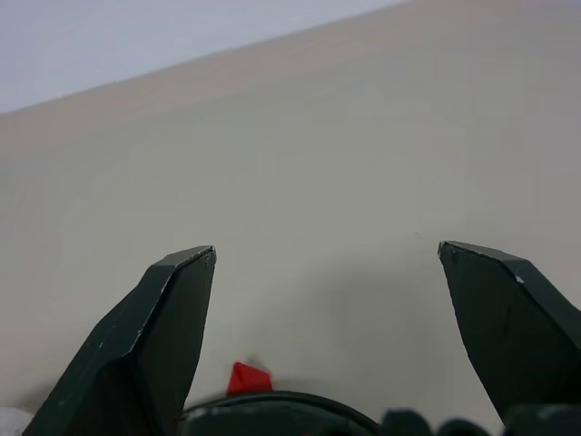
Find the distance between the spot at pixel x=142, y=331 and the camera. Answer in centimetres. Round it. 6 cm
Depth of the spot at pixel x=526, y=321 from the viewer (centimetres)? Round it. 7 cm
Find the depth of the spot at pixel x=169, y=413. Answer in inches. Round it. 3 in
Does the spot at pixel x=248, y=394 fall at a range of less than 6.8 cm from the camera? nope
